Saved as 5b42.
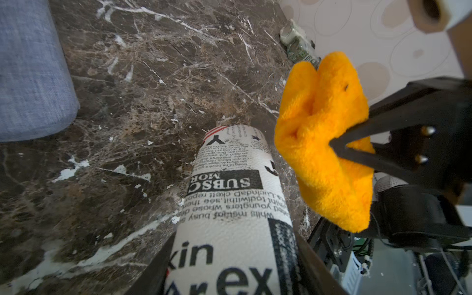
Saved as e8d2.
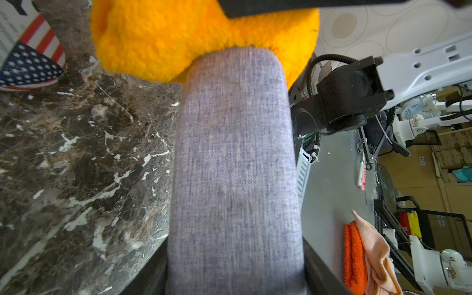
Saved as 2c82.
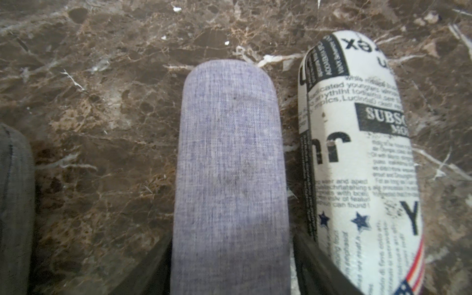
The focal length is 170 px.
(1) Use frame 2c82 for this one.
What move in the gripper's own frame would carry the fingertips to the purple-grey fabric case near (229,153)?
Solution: 0.2 cm left / 4.7 cm up / 1.2 cm forward.
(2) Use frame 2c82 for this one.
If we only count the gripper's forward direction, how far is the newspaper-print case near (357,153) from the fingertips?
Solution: 1.4 cm.
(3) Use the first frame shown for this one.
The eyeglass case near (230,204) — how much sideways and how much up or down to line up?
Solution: 0.2 cm left / 2.7 cm up.
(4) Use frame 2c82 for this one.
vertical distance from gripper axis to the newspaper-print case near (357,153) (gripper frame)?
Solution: 4.6 cm up.
